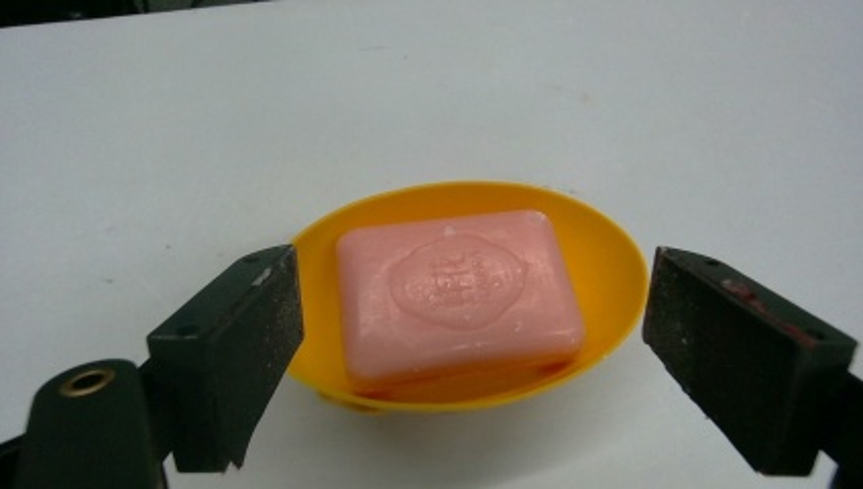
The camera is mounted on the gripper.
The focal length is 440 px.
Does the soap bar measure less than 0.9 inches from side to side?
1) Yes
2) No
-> 2
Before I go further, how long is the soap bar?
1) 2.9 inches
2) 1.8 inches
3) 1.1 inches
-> 1
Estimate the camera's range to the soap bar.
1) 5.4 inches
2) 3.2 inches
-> 1
